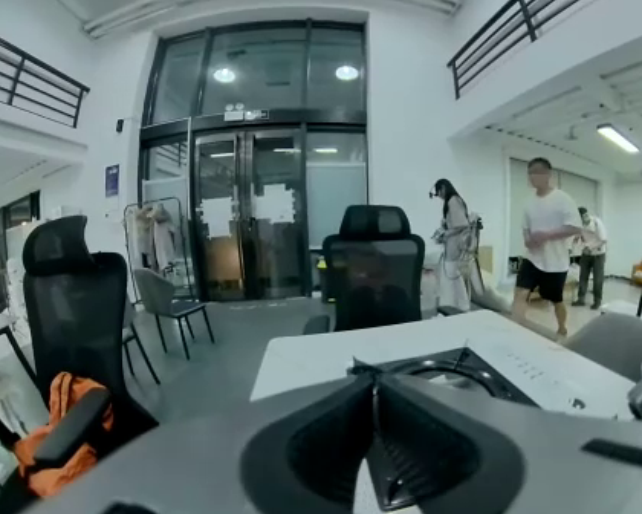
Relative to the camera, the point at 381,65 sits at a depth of 2.70 metres.
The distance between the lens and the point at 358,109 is 3.06 metres.
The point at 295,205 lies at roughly 3.28 metres from the camera.
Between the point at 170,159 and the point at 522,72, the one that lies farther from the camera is the point at 170,159.
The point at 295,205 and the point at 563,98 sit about 3.66 metres from each other.
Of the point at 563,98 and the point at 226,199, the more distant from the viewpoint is the point at 226,199.
